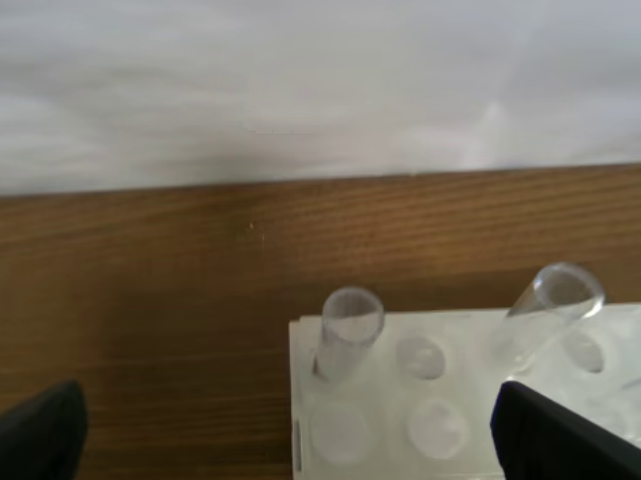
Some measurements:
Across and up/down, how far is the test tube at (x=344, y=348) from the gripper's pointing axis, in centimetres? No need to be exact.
Right 2 centimetres / down 3 centimetres

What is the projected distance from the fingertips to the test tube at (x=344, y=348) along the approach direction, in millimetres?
54 millimetres

